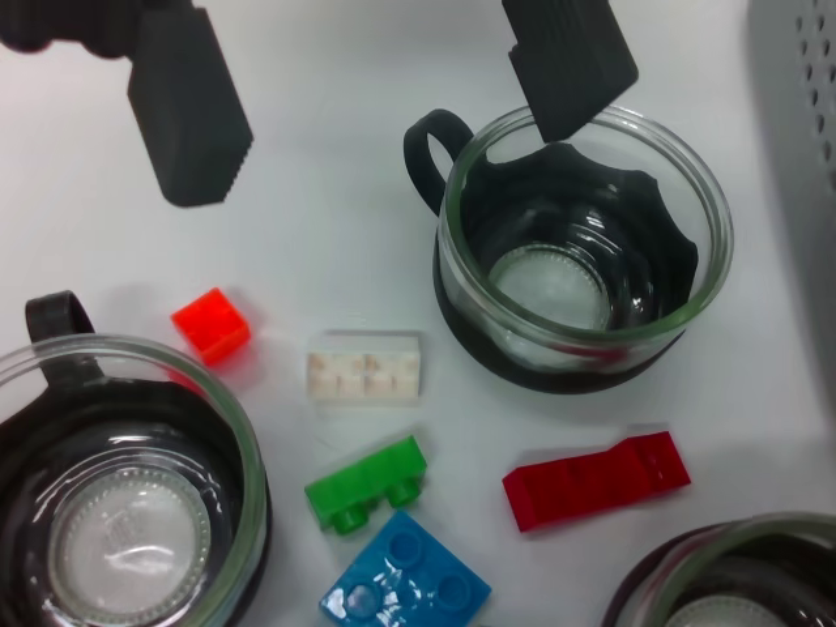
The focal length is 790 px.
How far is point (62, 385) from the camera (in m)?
0.20
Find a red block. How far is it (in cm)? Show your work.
Pixel: (210, 323)
Opposite edges: (194, 301), (233, 352)
Size in the image = √((233 − 194)² + (352 − 301)²) = 64 px
Actual size ≈ 1.8 cm
Depth = focal length × actual size ÷ size in the image = 790 × 1.8 ÷ 64 = 22.2 cm
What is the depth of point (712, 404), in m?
0.23
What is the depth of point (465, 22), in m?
0.29
